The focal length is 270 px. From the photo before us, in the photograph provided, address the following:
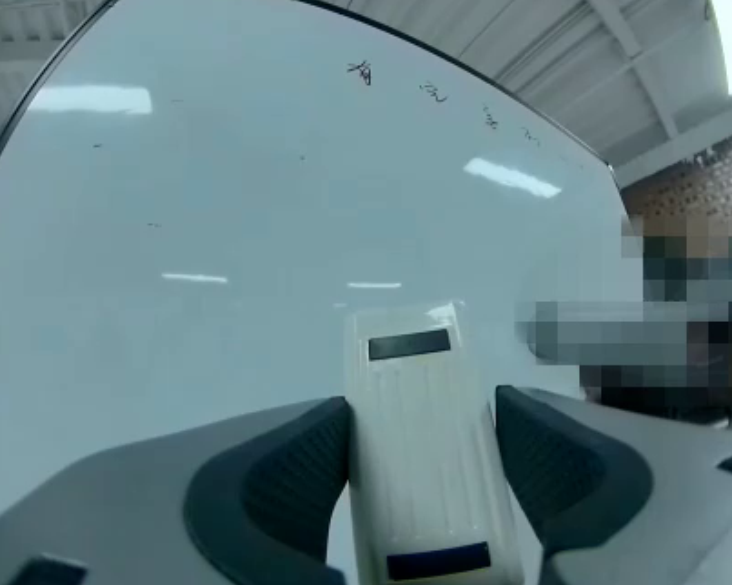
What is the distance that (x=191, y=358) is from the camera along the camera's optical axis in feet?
0.556

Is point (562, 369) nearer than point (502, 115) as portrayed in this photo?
Yes

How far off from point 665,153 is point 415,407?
345.0cm

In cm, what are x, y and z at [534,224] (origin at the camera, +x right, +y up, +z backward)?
(24.4, 9.8, -34.1)

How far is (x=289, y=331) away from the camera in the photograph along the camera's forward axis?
19.7cm

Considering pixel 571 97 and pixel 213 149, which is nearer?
pixel 213 149

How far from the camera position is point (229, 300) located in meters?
0.187

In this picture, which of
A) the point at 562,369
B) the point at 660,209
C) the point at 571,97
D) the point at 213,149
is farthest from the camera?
the point at 660,209

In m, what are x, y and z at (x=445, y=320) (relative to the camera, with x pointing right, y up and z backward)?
(0.029, -0.011, -0.098)

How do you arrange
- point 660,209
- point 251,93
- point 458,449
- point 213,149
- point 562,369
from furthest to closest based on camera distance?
point 660,209
point 562,369
point 251,93
point 213,149
point 458,449

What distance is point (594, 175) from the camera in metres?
0.520

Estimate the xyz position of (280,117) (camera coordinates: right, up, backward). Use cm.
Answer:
(-8.6, 16.2, -22.9)

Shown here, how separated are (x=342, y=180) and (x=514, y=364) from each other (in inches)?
10.18

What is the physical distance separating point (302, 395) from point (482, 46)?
2003 mm

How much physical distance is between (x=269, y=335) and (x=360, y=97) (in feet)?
0.887

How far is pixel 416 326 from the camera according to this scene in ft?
0.324

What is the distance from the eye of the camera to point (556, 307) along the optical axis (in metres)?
0.313

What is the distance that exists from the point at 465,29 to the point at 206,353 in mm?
1924

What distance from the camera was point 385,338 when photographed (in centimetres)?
9.8

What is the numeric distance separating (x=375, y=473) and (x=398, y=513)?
1.4 cm

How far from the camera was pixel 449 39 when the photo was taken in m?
1.178

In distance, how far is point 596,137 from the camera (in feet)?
5.820
